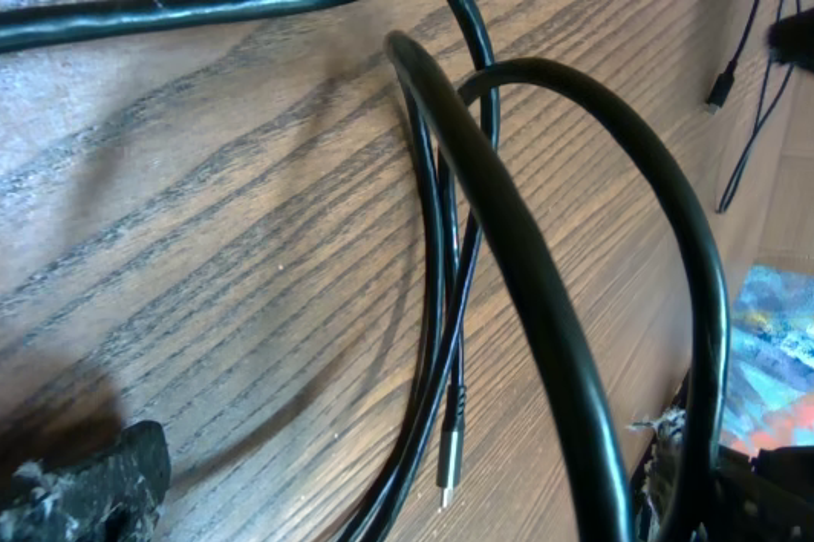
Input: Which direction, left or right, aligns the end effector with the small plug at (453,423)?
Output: Right for the small plug at (453,423).
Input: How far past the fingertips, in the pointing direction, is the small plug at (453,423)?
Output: About 2.8 in along the axis.
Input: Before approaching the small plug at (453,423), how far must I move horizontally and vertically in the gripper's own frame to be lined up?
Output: The gripper should go 0.6 in right and 2.3 in down.
